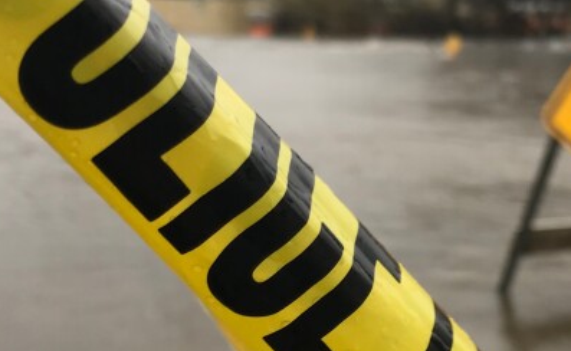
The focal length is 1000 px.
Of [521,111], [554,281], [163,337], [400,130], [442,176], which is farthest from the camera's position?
[521,111]

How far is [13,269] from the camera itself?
229 inches

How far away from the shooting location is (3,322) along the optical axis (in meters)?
4.89

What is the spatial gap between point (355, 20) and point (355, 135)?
33244 mm

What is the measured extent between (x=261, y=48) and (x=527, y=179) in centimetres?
2427

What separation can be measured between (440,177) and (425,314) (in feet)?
23.8

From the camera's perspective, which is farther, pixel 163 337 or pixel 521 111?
pixel 521 111

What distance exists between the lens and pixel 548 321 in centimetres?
499

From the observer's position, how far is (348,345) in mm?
1609

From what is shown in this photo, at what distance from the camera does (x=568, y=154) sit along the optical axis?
34.0 feet

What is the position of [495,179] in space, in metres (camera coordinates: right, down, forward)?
(1.91, 0.03, 8.98)

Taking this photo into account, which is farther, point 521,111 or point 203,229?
point 521,111

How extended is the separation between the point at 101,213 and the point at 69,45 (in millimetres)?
5920

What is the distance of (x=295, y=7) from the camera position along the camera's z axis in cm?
4513

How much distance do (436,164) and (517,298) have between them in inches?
171

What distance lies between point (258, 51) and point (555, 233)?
85.2ft

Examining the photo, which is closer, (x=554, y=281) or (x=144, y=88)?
(x=144, y=88)

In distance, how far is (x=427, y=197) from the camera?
799cm

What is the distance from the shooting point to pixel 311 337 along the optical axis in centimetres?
159

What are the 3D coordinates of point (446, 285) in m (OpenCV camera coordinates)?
(0.90, 0.62, 5.55)

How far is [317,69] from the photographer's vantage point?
22.7 m

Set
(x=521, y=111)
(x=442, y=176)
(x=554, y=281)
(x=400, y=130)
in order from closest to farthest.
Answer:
(x=554, y=281), (x=442, y=176), (x=400, y=130), (x=521, y=111)

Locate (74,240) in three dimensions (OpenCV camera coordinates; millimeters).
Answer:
(-1303, 409, 6470)
